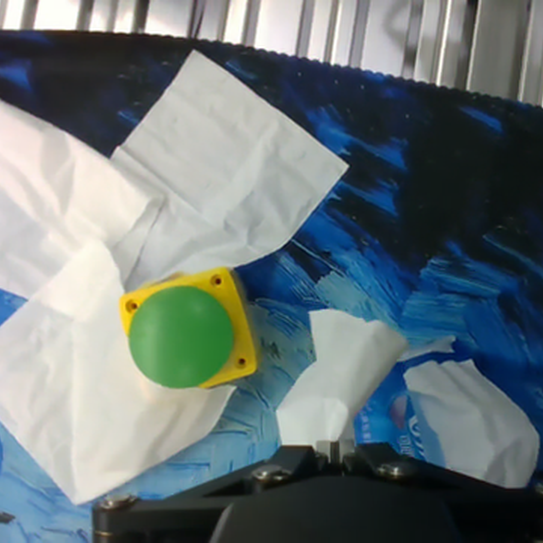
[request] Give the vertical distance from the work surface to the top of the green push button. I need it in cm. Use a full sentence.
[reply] Measured up from the work surface, the highest point of the green push button is at 8.6 cm.
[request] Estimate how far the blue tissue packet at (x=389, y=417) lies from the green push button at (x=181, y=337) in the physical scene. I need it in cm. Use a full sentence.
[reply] distance from the green push button at (x=181, y=337) to the blue tissue packet at (x=389, y=417) is roughly 13.5 cm
